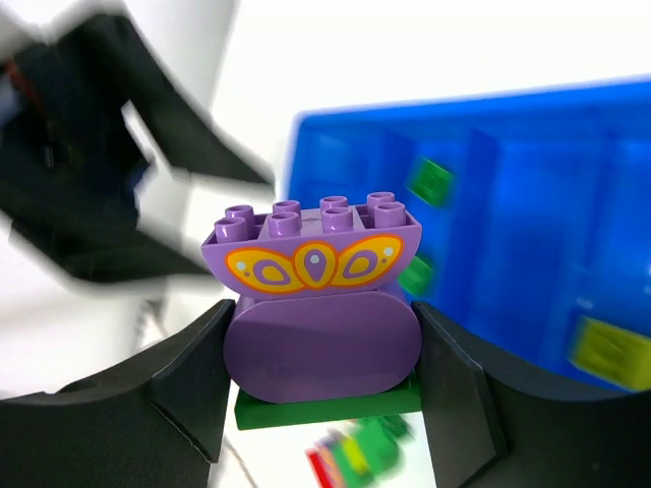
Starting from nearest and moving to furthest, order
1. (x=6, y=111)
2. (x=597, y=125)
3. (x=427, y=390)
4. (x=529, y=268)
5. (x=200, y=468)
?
(x=200, y=468), (x=427, y=390), (x=6, y=111), (x=597, y=125), (x=529, y=268)

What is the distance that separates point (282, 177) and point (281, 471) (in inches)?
15.11

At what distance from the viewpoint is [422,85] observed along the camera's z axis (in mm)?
384

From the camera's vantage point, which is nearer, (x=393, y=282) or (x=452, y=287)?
(x=393, y=282)

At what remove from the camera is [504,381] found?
72 millimetres

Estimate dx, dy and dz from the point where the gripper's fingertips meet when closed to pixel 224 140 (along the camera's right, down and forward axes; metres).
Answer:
(-0.059, -0.083, 0.078)

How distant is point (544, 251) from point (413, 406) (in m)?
0.213

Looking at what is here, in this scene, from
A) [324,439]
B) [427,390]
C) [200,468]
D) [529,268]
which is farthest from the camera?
[324,439]

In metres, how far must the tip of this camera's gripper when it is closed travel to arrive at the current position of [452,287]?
0.181

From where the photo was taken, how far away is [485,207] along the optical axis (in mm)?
316

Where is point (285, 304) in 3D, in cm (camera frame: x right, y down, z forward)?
(-1.4, 1.6, 11.8)

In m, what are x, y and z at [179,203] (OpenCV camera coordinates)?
(-0.321, -0.095, 0.836)

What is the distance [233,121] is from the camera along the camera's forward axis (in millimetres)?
658

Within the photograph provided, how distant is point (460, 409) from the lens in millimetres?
91

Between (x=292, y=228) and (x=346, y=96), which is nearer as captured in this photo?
(x=292, y=228)

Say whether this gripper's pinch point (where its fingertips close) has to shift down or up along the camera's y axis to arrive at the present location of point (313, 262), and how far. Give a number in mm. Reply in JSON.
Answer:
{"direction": "up", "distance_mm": 18}

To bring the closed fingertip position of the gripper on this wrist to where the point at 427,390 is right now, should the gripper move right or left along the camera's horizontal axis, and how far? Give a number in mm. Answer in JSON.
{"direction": "right", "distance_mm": 31}

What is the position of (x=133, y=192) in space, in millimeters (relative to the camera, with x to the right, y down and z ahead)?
(-120, -34, 240)

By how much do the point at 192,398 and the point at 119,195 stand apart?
177 mm

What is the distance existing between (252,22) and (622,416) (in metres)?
0.716

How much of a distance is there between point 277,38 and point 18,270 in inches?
24.18

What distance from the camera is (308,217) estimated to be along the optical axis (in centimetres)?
13.6

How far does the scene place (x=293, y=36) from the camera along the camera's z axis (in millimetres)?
546

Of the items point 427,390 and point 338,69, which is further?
point 338,69

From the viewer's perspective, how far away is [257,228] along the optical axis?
134 millimetres

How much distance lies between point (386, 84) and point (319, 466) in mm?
403

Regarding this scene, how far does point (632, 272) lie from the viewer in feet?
0.826
